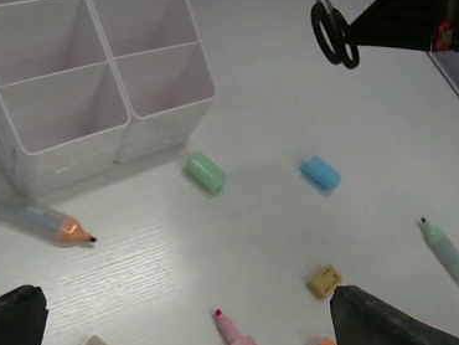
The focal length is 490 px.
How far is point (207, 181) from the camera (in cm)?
47.2
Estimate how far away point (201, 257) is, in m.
0.448
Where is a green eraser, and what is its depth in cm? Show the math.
Position in the image: (200, 166)
Edges: (190, 158), (222, 186)
Span in the image = √((222 − 190)² + (186 − 158)²) = 43 px
Real span ≈ 4.1 cm
Depth = focal length × real span ÷ span in the image = 490 × 4.1 ÷ 43 = 46.7 cm
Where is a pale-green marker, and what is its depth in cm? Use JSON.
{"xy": [438, 241], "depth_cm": 56.1}
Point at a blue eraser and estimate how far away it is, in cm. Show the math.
Position in the image: (316, 169)
Edges: (307, 161), (336, 186)
Span in the image = √((336 − 307)² + (186 − 161)²) = 38 px
Real span ≈ 4.2 cm
Depth = focal length × real span ÷ span in the image = 490 × 4.2 ÷ 38 = 54.2 cm
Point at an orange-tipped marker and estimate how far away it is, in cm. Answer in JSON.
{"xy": [37, 219], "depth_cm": 39.4}
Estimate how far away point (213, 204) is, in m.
0.477
